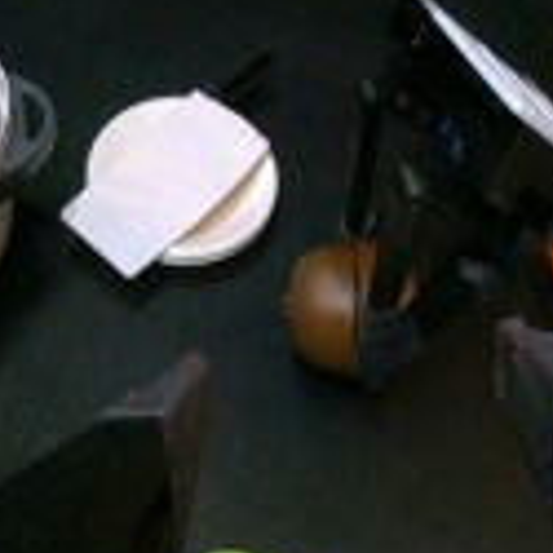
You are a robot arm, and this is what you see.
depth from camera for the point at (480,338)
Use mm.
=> 331 mm
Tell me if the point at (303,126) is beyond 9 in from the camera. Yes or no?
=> yes
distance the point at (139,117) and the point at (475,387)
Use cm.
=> 20.4 cm
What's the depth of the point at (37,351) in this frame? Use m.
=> 0.302 m
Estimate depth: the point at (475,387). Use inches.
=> 12.4 in
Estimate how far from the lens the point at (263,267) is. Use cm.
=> 34.1 cm
